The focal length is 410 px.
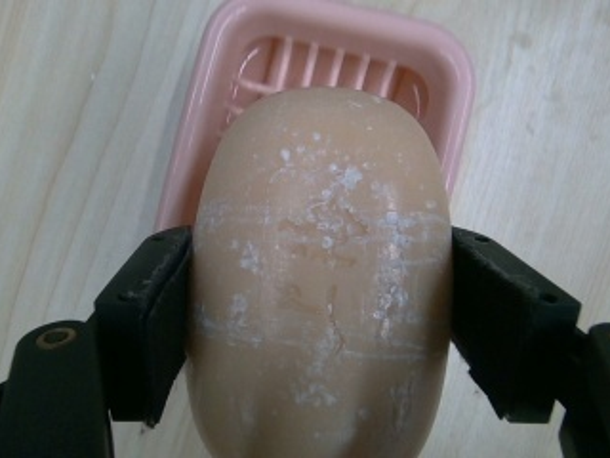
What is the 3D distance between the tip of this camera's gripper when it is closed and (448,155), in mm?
53

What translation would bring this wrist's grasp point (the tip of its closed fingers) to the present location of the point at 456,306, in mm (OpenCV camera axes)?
(29, 10, -24)

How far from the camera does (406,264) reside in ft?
0.251

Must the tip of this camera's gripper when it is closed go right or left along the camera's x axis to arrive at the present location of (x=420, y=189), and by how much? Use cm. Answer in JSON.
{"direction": "right", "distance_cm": 1.9}

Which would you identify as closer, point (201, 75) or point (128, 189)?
point (201, 75)

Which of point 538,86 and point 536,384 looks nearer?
point 536,384

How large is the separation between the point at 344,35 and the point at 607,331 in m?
0.104

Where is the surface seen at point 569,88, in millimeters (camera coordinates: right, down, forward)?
(99, -53, 161)

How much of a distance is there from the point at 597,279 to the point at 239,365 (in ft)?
0.495

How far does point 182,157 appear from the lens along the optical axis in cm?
13.1

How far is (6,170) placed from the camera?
15.3 centimetres

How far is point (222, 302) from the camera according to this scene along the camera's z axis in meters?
0.074

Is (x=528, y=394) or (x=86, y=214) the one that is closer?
(x=528, y=394)

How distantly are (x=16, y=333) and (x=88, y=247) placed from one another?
0.148ft

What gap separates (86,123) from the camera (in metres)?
0.154

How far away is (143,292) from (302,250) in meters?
0.028

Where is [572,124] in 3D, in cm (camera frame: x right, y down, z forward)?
(10.0, -3.9, 16.1)

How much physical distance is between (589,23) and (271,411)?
18.0 centimetres

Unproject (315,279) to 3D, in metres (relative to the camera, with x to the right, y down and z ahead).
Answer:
(0.002, 0.009, 0.073)

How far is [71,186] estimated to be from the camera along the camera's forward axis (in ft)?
0.506

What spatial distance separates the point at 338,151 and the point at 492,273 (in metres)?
0.036

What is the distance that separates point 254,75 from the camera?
13.9 cm

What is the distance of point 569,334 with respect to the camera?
0.228 feet

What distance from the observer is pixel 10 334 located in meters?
0.154

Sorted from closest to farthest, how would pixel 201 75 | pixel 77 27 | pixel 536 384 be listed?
pixel 536 384 → pixel 201 75 → pixel 77 27

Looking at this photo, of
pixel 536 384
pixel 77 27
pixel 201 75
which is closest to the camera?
pixel 536 384

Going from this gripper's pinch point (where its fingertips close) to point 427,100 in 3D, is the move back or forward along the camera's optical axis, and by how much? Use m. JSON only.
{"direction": "forward", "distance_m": 0.020}
